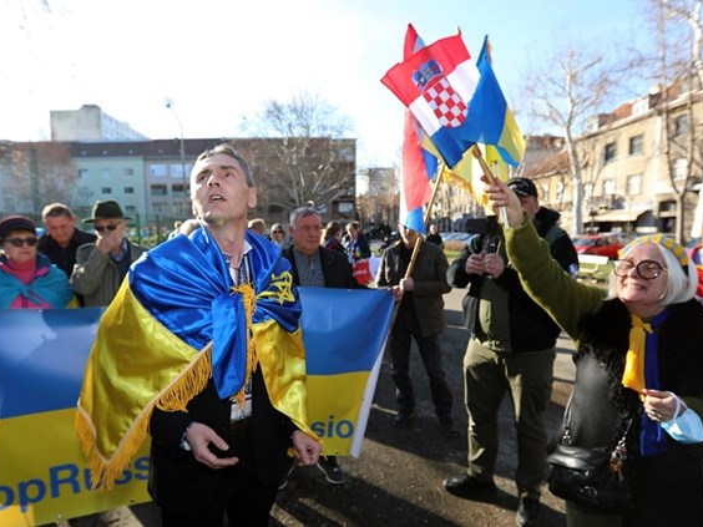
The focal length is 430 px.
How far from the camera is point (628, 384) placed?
5.93 feet

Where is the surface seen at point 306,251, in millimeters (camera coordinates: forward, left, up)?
(3839, 417, 114)

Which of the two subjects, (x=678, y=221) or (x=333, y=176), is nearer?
(x=678, y=221)

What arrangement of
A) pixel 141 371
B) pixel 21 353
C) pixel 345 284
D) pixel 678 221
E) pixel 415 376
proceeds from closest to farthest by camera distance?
pixel 141 371
pixel 21 353
pixel 345 284
pixel 415 376
pixel 678 221

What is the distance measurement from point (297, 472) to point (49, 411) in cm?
185

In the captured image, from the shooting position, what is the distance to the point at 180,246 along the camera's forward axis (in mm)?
1679

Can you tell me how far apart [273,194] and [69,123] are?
48.8 metres

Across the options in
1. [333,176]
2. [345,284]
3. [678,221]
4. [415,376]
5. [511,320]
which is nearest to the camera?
[511,320]

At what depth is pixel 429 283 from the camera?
4.19m

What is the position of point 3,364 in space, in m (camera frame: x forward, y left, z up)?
(2.28, 1.95, -0.57)

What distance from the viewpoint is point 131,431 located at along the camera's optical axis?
160 cm

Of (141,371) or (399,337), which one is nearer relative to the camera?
(141,371)

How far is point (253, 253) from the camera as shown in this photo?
1.91m

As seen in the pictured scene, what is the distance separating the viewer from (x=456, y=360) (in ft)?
20.0

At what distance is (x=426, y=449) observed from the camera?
3731mm

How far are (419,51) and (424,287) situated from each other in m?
2.10

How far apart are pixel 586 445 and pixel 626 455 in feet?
0.48

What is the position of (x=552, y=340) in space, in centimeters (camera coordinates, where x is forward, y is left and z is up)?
(296, -135, -52)

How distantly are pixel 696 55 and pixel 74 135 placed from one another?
3117 inches

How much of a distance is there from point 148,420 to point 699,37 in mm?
22068

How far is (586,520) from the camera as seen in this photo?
6.39ft

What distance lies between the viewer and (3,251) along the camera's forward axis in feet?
9.13

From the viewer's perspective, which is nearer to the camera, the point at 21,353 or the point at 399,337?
the point at 21,353
